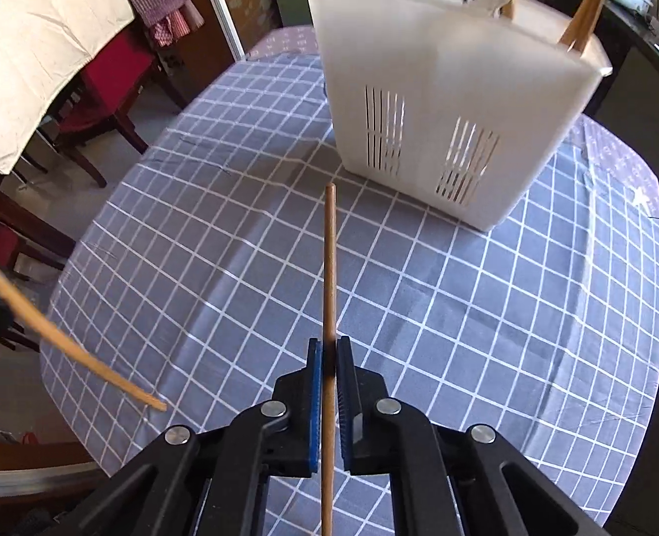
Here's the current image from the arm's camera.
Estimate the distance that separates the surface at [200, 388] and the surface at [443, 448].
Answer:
Around 182 millimeters, point to point.
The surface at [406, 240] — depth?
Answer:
214 millimeters.
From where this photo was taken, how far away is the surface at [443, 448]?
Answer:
I'd say 61 millimeters.
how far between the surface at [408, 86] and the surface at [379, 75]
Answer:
They're about 17 millimeters apart.
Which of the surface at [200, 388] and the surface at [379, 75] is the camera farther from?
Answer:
The surface at [200, 388] is further.
